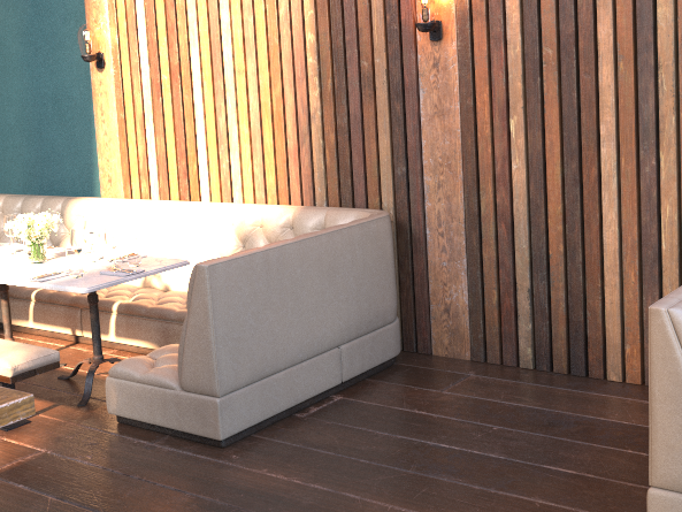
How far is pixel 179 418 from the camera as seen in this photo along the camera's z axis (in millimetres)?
4737

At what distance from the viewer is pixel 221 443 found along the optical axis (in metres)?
4.66

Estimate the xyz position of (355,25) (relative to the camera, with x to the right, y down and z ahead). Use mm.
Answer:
(87, -1334, 5857)

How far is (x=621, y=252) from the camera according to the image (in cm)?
526

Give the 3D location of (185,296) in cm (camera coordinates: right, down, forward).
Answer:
(-100, 26, 651)

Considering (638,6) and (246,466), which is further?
(638,6)

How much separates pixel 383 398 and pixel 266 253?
40.5 inches

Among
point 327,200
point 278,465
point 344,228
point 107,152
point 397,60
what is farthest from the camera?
point 107,152

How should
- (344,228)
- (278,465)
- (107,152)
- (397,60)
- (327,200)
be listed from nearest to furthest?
1. (278,465)
2. (344,228)
3. (397,60)
4. (327,200)
5. (107,152)

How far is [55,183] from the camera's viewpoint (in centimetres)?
776

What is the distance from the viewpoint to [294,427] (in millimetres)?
4901

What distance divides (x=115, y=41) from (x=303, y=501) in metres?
4.10

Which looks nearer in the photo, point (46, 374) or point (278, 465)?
point (278, 465)

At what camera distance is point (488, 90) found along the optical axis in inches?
215

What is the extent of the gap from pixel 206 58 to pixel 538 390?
3.00 m

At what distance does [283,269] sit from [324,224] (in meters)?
1.13

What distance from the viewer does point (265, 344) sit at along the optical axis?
4.83m

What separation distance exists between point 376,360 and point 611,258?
1.34m

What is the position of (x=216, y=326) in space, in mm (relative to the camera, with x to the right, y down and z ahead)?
(-557, 313, 4549)

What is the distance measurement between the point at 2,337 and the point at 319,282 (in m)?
2.82

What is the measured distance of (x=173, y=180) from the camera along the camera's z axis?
6.93m

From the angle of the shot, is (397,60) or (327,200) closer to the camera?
(397,60)

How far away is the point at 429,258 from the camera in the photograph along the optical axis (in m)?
5.88
